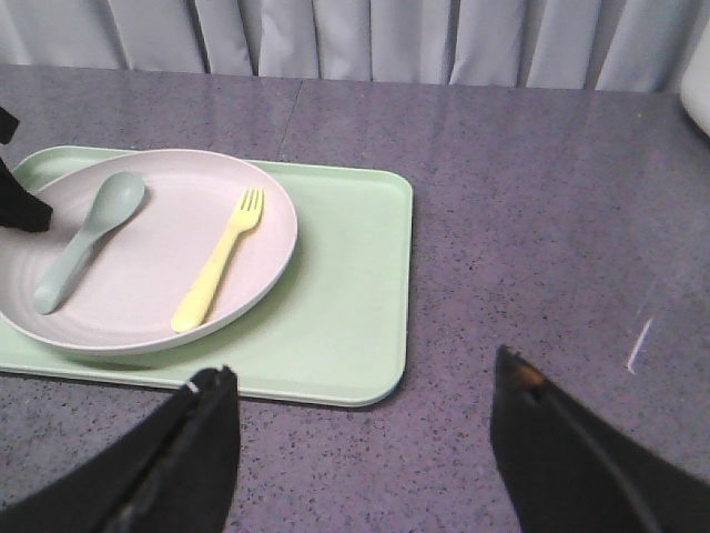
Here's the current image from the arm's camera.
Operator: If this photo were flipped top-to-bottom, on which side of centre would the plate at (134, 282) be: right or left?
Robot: left
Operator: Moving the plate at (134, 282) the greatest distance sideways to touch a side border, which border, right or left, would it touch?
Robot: right
